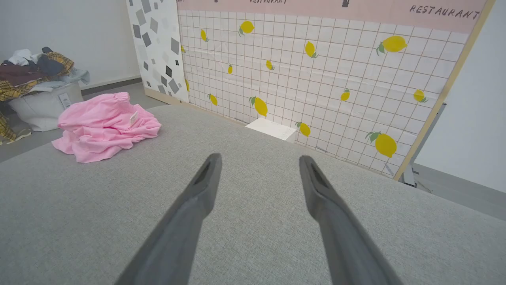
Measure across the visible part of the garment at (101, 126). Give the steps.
Physical span ≈ 19.1 cm
Edge pixels: (55, 148), (142, 107)
Span in pixels = √((142 − 55)² + (148 − 107)²) = 96 px
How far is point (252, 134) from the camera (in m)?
0.47
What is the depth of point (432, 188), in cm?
88.2
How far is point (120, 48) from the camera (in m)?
1.69
